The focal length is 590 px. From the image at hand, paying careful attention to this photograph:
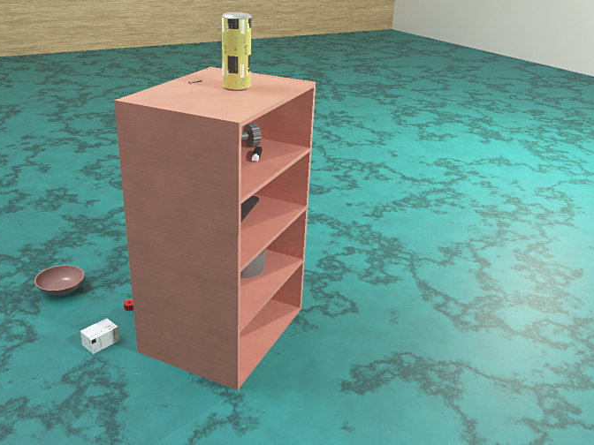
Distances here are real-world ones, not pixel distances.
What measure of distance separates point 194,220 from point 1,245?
2.889ft

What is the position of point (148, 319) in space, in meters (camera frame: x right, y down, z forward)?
(-0.303, 0.198, 1.198)

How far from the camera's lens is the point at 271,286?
49.28 inches

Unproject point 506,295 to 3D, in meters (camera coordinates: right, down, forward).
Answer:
(0.533, 0.186, 1.536)

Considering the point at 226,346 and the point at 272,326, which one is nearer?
the point at 226,346

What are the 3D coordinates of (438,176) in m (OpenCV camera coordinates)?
(0.532, -0.175, 2.250)

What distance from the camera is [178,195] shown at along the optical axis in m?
1.034

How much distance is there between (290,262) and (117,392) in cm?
46.1

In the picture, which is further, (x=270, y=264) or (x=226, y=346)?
(x=270, y=264)

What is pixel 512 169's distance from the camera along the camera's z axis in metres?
2.343

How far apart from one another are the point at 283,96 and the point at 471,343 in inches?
27.88

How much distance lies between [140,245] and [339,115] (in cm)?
194.5

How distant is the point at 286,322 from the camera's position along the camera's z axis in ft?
4.481

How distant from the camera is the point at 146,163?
40.77 inches

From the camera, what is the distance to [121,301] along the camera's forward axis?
141.9 centimetres

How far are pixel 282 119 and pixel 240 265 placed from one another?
0.349m

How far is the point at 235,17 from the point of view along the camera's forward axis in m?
1.036

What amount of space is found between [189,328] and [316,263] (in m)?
0.549

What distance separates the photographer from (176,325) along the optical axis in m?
1.171

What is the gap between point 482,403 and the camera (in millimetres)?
1181
